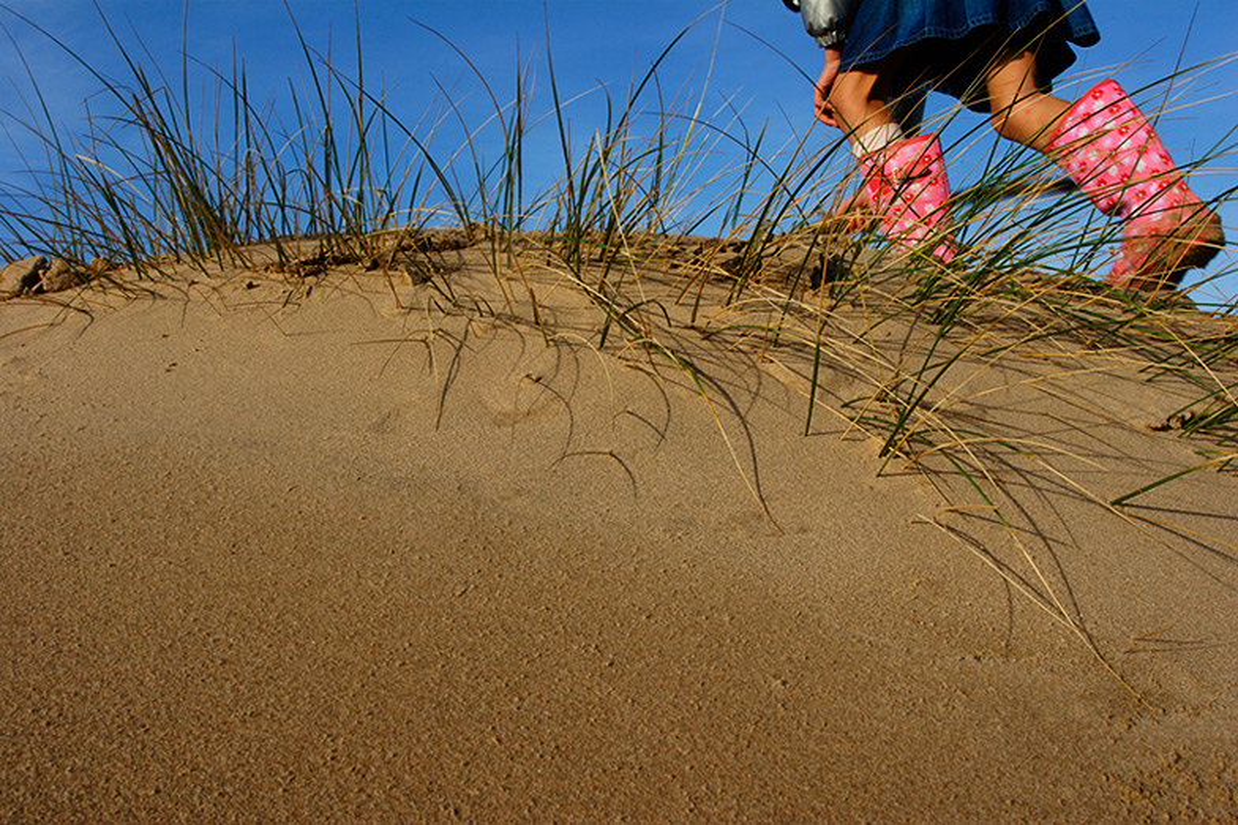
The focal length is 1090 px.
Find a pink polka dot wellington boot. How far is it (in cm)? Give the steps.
Position in the image: (1136, 190)
Edges: (1080, 98), (1185, 272)
Apparent size = sqrt((1185 - 1080)**2 + (272 - 98)**2) = 203 px
Actual size ~ 22.0 cm
Distance from the camera = focal length * actual size / apparent size = 1090 * 22.0 / 203 = 118.1 cm
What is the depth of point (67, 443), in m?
0.887
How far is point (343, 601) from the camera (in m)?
0.739
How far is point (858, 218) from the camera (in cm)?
113.8
